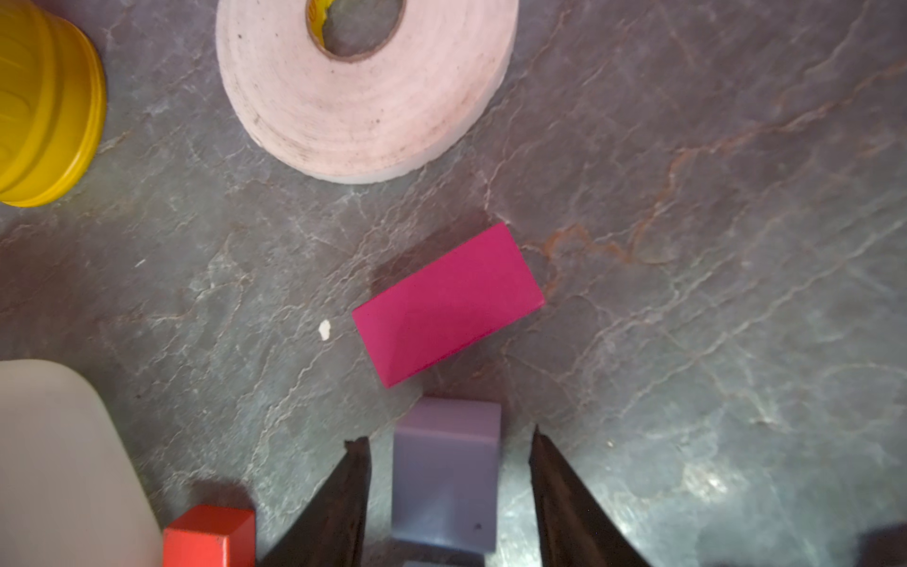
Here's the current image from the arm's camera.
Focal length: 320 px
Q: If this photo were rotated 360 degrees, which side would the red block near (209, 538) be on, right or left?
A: left
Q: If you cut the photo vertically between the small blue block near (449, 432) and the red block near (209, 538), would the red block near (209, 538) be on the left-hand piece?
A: yes
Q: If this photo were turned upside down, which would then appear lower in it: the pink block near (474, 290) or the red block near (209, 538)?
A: the pink block
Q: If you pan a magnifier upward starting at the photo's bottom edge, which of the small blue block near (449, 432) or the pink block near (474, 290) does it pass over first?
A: the small blue block
